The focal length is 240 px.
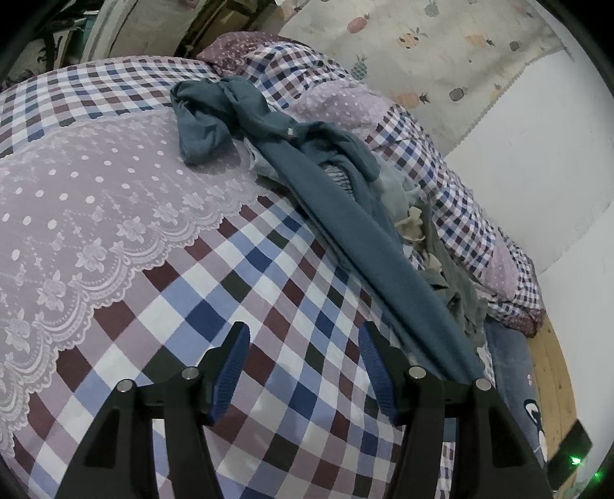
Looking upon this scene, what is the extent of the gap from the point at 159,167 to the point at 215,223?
3.94 inches

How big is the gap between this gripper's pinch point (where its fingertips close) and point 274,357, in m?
0.062

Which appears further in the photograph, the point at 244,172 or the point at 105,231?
the point at 244,172

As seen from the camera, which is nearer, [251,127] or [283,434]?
[283,434]

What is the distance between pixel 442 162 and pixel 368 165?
2.157ft

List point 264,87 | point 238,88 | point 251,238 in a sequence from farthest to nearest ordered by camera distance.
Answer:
point 264,87 → point 238,88 → point 251,238

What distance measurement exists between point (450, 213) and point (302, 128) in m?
0.581

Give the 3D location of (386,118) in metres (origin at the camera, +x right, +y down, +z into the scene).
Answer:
(0.245, -0.433, 0.564)

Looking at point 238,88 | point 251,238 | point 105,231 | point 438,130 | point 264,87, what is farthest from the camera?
point 438,130

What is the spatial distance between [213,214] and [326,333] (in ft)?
0.564

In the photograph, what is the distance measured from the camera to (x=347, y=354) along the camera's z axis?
247 mm

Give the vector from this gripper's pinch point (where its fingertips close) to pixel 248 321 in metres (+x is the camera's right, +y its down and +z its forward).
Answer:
(-0.043, 0.008, 0.051)

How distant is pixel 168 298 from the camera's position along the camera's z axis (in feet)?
0.474

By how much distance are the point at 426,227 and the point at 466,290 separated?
0.687ft

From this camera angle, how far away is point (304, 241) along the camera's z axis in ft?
1.008

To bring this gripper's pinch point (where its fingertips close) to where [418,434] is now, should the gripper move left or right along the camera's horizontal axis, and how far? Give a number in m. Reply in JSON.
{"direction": "right", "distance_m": 0.032}

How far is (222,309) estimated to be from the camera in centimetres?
17.1

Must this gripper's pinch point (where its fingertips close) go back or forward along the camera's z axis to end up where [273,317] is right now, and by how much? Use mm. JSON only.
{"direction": "forward", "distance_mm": 72}

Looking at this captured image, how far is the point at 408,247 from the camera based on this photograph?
492 mm

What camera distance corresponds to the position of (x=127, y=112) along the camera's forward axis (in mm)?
214

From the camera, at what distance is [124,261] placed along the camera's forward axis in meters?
0.132

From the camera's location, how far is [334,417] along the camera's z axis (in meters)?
0.177

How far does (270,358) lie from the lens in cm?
17.3

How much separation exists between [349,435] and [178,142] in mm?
399

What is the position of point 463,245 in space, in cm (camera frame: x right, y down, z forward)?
(55.2, -7.2, 67.4)

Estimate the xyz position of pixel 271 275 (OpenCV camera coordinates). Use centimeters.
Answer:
(-3.1, 0.9, 23.5)

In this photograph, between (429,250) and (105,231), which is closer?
(105,231)
